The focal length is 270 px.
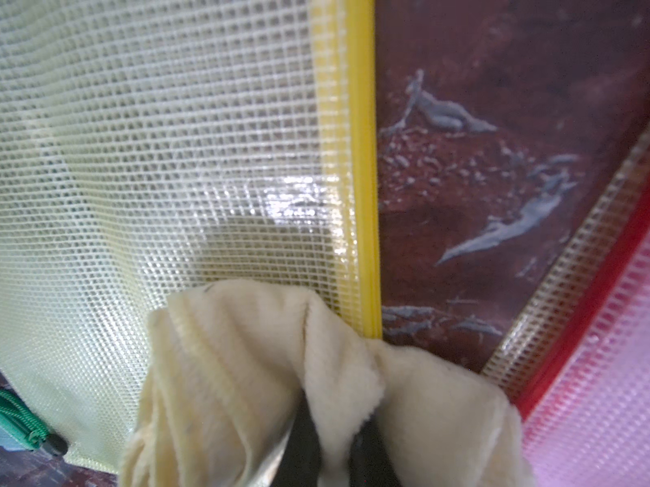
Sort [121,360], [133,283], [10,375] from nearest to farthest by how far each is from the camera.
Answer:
[133,283], [121,360], [10,375]

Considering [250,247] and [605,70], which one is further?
[250,247]

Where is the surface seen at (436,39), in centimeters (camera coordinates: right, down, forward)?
(2.6, -4.4, 6.1)

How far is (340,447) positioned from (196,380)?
0.139 feet

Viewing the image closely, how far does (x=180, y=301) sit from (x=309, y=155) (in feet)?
0.187

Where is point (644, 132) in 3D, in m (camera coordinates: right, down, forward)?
(0.071, -0.023, 0.059)

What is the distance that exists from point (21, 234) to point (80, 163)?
5.1 cm

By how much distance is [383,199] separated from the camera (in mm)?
79

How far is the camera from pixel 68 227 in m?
0.104

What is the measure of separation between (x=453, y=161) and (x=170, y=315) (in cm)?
9.1

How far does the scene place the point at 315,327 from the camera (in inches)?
3.24

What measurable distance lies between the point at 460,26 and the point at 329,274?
66 mm

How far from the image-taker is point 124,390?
0.146 meters

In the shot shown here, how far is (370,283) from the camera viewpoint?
0.285 feet

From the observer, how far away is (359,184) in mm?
74

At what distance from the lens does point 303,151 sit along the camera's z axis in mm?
71

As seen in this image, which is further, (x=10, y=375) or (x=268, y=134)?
(x=10, y=375)

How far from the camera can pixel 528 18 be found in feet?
0.184

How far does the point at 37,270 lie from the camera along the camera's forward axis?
0.118 meters

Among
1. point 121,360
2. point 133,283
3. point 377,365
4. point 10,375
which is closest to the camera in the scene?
point 377,365

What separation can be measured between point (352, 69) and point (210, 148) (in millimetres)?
42

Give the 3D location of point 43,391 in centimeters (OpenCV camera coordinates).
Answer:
(-17.0, 8.4, 17.1)

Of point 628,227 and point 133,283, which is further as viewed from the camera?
point 133,283
